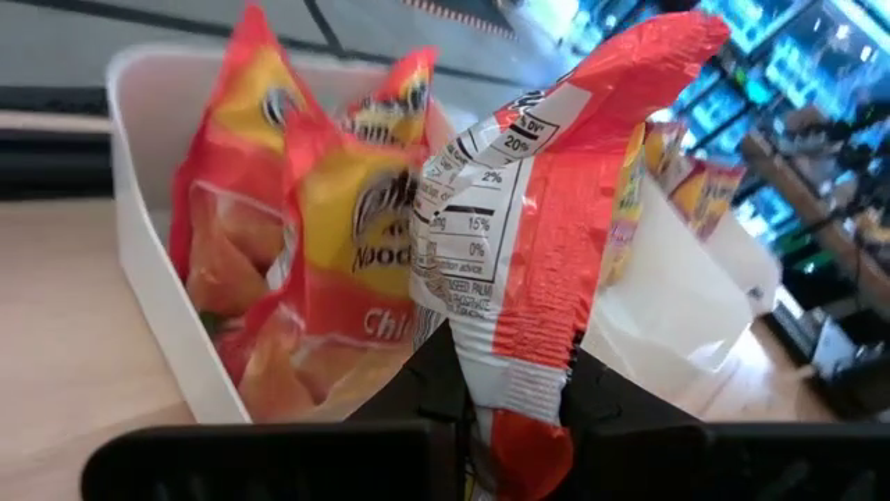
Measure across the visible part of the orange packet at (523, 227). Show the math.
Actual size ≈ 3.6 cm
Edge pixels: (418, 189), (603, 257)
Size in pixels = √((603 - 418)² + (257 - 189)²) = 197 px
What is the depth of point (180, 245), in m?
0.158
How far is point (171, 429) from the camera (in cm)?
3.5
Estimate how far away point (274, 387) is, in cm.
13.7
